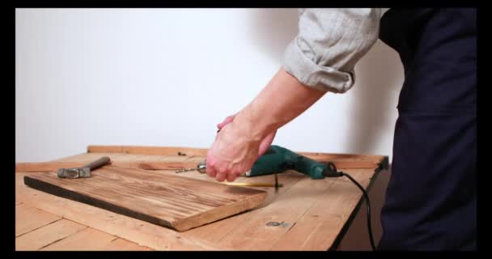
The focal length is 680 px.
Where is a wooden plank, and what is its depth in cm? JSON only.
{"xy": [204, 152], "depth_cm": 247.8}
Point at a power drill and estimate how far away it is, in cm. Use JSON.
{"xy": [292, 163], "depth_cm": 206.7}
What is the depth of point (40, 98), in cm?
292.3
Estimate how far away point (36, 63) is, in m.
2.91
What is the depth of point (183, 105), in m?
2.63
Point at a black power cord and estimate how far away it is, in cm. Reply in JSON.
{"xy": [339, 174], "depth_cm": 197.8}
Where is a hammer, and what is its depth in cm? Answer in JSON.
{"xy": [82, 169], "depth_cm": 193.6}
